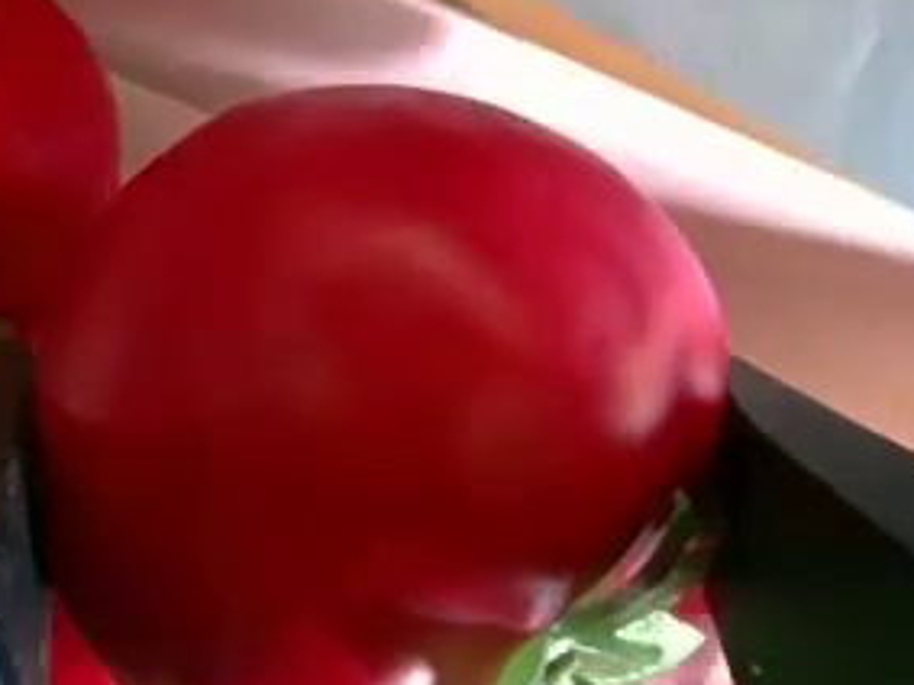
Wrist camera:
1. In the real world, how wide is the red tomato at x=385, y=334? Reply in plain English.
That'd be about 0.048 meters.
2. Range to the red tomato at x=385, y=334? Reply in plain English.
I'd say 0.077 meters.
